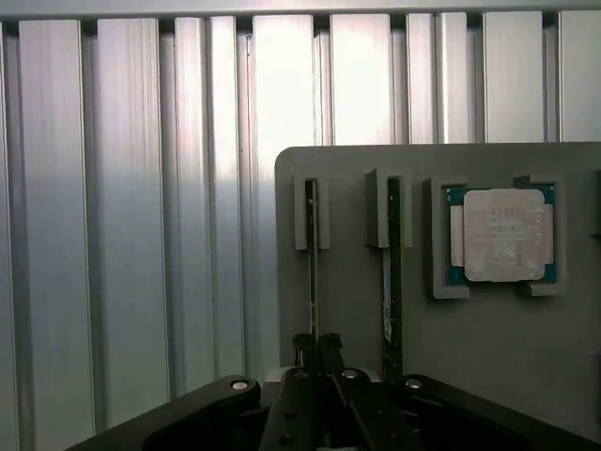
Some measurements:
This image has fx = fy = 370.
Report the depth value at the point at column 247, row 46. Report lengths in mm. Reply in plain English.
The point at column 247, row 46 sits 192 mm from the camera.
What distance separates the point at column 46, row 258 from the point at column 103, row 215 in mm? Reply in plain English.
Measured point to point, the point at column 46, row 258 and the point at column 103, row 215 are 37 mm apart.
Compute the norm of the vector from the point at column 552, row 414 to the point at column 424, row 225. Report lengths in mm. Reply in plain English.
Going straight from the point at column 552, row 414 to the point at column 424, row 225 covers 117 mm.
